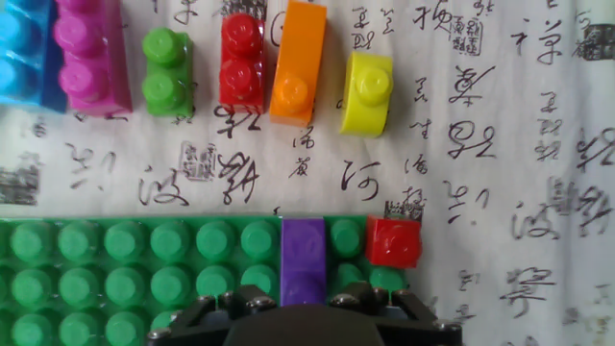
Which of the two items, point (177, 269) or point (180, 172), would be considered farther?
point (180, 172)

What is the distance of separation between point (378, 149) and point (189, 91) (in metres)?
0.161

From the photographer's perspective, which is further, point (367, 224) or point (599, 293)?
point (599, 293)

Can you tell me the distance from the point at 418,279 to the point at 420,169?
0.092 m

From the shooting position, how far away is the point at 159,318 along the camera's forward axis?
1.042ft

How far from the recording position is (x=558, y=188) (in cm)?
37.5

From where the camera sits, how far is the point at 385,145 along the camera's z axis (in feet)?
1.204

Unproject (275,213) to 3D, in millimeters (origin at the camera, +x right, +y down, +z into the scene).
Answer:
(-29, 37, 358)

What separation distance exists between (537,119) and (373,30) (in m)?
0.161

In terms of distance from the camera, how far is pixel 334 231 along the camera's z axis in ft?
1.071

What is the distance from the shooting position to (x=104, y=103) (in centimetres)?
31.5

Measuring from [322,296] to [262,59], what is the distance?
0.179 metres

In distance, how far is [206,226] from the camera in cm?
32.8

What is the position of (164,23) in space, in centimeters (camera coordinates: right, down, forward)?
(-12.0, -11.9, 35.9)

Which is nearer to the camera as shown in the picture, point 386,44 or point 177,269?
point 177,269

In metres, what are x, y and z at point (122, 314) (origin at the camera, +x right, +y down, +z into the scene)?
(-0.134, 0.104, 0.312)

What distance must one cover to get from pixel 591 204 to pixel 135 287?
37.9 centimetres

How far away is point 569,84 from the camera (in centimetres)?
37.9

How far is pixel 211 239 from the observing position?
323 millimetres

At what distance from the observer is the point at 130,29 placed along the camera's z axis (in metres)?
0.357

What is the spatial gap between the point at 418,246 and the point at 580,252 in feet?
0.579
